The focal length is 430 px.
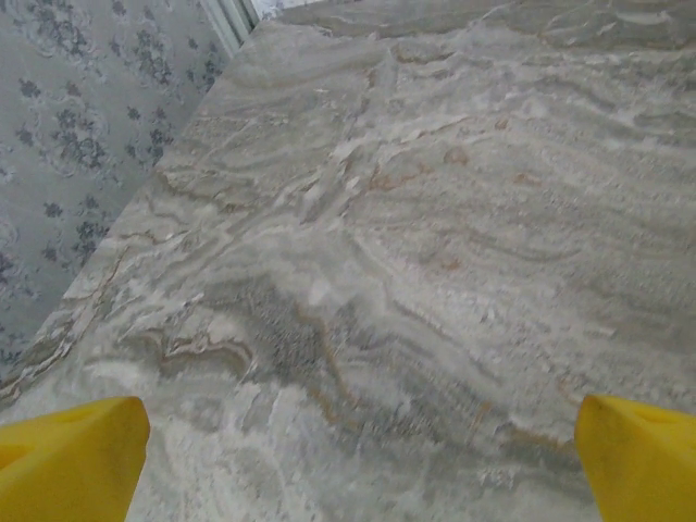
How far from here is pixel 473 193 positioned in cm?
22.2

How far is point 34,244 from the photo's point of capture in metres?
0.312

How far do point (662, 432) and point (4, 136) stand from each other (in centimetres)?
38.5

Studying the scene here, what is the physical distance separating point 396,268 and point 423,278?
1.5 cm

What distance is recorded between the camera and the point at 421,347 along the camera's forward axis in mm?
181

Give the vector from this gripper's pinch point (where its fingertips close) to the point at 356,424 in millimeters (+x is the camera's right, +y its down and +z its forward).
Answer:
(0, 30, 77)

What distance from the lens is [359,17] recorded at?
38.6cm

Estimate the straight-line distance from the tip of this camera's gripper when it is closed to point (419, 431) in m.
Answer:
0.078

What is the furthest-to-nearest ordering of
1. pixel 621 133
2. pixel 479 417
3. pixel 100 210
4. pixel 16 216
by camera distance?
pixel 100 210, pixel 16 216, pixel 621 133, pixel 479 417

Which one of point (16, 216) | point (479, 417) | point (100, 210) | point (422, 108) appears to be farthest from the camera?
point (100, 210)

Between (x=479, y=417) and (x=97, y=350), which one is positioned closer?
(x=479, y=417)

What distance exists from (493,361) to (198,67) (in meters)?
0.439

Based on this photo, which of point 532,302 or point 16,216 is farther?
point 16,216

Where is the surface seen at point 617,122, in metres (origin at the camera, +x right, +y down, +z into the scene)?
(0.138, -0.073, 0.221)

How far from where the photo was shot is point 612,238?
0.184 m

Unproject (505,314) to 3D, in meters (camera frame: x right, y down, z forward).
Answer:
(0.064, 0.022, 0.178)

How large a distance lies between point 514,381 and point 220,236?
0.610ft

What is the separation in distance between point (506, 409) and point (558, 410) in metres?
0.018

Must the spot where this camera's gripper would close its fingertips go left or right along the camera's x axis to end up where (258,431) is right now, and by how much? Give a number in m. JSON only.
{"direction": "left", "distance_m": 0.042}

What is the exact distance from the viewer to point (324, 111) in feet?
1.017

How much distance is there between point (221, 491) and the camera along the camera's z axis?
17.0 cm

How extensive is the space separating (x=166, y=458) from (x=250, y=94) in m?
0.289

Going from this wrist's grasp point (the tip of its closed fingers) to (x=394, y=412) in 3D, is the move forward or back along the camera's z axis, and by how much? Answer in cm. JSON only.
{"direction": "forward", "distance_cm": 7.5}

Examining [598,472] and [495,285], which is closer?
[598,472]

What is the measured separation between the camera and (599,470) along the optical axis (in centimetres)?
8.5

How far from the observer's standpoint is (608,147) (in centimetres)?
21.3

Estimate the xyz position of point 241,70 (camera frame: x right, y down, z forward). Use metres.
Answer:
(-0.103, -0.178, 0.394)
